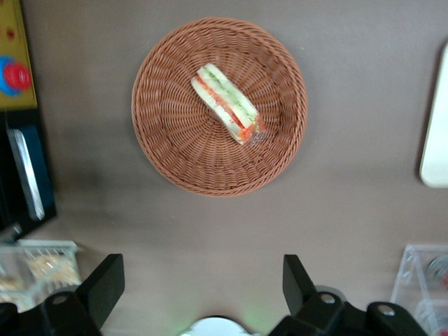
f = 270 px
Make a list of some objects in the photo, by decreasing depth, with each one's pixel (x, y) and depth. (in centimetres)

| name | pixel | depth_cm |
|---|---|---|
| clear plastic container | [31, 271] | 61.9 |
| clear plastic container | [420, 287] | 59.7 |
| brown wicker basket | [182, 138] | 51.1 |
| wrapped sandwich | [242, 120] | 38.8 |

